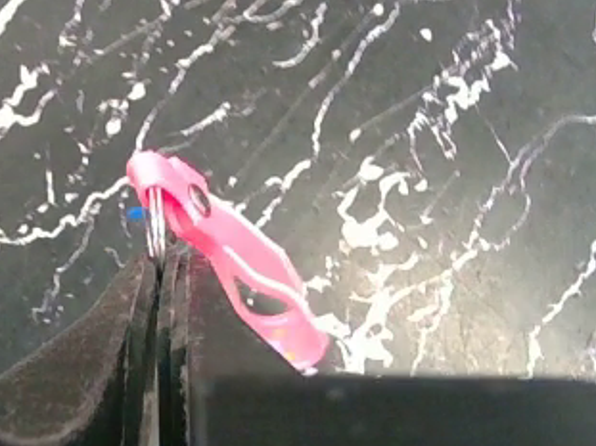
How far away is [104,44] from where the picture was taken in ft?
1.26

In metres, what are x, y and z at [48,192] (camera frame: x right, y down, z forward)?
(-0.127, -0.016, 0.374)

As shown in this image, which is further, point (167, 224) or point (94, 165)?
point (94, 165)

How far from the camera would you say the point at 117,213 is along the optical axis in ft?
1.21

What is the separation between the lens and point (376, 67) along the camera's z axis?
372mm

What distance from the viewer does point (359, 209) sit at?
1.185 ft

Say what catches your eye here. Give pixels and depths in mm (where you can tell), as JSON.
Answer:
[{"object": "ring", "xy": [160, 230]}, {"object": "pink key", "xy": [238, 268], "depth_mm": 157}]

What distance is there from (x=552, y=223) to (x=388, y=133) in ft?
0.27

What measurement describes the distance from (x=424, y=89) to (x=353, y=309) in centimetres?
11.0

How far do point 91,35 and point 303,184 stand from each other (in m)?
0.14

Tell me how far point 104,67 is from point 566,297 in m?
0.25

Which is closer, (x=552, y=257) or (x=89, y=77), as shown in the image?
(x=552, y=257)

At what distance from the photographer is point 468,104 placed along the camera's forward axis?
0.36 meters

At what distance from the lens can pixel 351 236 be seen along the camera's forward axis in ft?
1.18

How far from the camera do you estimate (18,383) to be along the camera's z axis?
8.0 centimetres

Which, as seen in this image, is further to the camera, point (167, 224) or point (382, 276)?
point (382, 276)

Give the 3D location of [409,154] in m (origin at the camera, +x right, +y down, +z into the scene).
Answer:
(0.051, -0.033, 0.364)

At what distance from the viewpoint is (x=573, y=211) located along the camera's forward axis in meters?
0.35
